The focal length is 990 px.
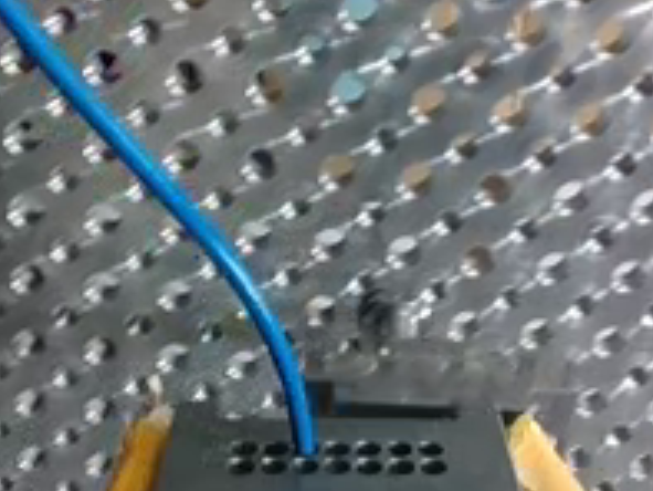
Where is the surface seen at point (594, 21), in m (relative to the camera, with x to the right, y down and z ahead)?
(0.063, -0.053, 0.241)

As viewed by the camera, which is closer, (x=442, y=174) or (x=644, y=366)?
(x=442, y=174)

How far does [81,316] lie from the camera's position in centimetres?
27.7

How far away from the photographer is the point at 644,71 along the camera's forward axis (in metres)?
0.245

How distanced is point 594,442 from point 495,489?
0.630ft

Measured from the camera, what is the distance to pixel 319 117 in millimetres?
252

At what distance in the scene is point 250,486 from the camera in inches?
4.37

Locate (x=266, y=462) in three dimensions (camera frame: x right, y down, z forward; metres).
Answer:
(-0.007, 0.025, 0.115)

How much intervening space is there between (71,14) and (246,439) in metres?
0.158

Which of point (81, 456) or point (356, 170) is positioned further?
point (81, 456)

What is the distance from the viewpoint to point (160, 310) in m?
0.276

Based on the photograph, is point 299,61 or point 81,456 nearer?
point 299,61

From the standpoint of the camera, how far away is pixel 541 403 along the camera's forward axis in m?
0.284

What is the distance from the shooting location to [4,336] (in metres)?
0.281

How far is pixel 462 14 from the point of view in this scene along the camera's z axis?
24.1cm

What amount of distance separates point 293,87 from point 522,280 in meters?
0.080

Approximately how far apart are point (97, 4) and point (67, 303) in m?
0.082

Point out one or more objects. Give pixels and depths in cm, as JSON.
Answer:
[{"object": "black connector", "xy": [336, 469], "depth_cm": 11.5}]
